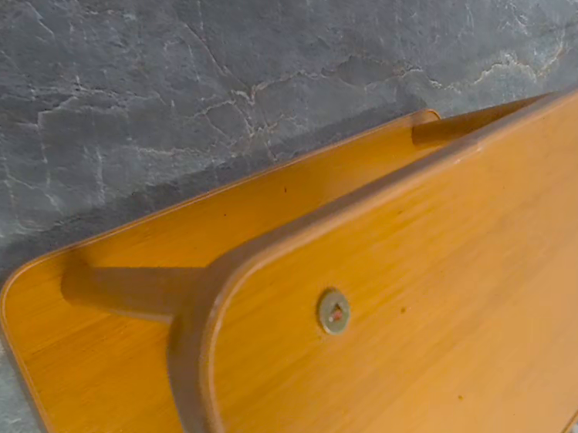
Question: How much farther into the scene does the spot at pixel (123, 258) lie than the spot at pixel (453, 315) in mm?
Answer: 87

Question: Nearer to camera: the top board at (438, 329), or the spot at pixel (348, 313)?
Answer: spot at pixel (348, 313)

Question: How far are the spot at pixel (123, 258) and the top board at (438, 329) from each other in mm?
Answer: 136

